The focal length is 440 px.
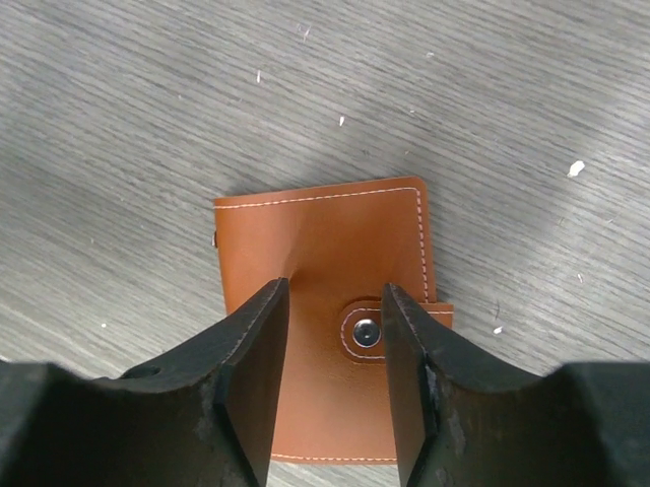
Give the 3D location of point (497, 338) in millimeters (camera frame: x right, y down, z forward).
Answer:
(64, 35, 159)

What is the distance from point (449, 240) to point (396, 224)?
2.3 cm

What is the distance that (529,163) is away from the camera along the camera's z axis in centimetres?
14.5

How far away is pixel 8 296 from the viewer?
21.2cm

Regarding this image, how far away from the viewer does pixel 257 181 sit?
169 mm

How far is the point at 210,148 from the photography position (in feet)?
0.561

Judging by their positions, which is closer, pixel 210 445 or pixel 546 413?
pixel 546 413

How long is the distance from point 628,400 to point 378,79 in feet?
0.452

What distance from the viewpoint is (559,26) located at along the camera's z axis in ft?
0.441

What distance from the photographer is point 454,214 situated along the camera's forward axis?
0.154 m

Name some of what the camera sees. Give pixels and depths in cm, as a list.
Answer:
- grey wood-grain table (110, 101): 17.7 cm
- tan-brown leather folding card holder (323, 239): 15.2 cm

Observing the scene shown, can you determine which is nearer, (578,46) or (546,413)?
(546,413)

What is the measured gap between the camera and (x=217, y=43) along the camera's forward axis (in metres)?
0.162

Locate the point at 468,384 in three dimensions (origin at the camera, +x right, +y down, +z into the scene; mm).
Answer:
(22, 21, 65)

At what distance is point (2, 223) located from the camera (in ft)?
0.666

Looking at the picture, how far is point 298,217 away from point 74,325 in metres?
0.128

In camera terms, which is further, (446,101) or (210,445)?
(446,101)

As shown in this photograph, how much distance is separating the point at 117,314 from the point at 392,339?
0.138 m
